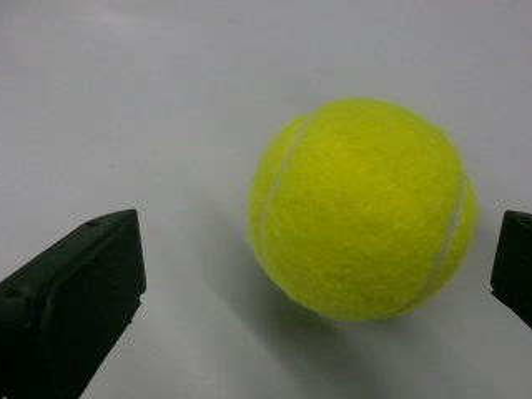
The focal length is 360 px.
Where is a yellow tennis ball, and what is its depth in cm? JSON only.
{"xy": [359, 206], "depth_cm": 8.3}
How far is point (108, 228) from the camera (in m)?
0.077
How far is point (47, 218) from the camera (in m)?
0.151
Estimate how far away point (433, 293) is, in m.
0.096
